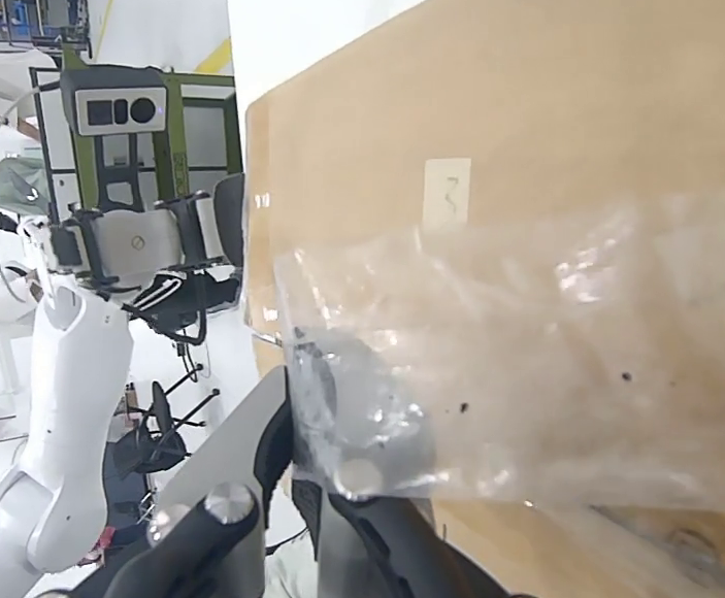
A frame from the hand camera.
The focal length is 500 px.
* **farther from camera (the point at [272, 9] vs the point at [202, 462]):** The point at [272, 9]
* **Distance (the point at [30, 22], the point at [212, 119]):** 506.2 cm
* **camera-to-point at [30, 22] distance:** 520.2 cm
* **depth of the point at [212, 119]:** 189.9 cm
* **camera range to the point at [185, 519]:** 7.5 cm
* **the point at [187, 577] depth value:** 6.6 cm
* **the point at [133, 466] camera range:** 330.0 cm
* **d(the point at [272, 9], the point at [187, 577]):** 62.3 cm
